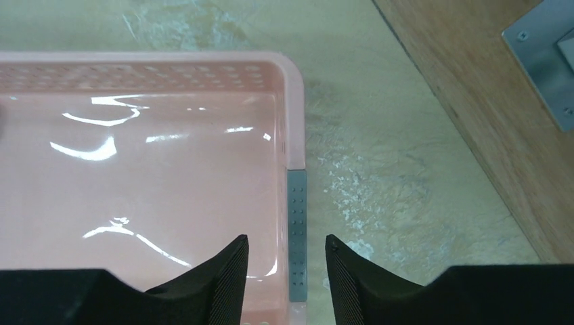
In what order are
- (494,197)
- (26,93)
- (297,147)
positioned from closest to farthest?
(297,147) < (26,93) < (494,197)

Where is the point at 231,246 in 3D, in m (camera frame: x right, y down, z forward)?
(-0.025, 0.033, 0.122)

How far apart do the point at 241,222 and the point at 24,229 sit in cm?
18.0

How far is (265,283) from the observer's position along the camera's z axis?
0.851ft

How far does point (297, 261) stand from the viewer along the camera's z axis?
168 millimetres

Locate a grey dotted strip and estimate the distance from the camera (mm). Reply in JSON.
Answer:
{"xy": [296, 233], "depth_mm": 165}

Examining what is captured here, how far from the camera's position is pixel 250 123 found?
0.797 ft

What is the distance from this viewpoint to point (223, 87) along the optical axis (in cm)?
22.3

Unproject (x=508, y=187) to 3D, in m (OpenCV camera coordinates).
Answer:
(0.187, 0.018, 0.251)

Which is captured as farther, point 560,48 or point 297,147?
point 560,48

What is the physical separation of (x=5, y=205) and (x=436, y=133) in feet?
1.205

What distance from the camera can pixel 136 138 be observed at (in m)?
0.240

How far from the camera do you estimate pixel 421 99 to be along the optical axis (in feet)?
0.820

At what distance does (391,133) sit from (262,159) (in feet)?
0.370

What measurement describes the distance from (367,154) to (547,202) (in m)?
0.164

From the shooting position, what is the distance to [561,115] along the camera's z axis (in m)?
0.242

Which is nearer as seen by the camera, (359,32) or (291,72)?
(291,72)

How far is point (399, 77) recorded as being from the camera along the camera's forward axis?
247 mm
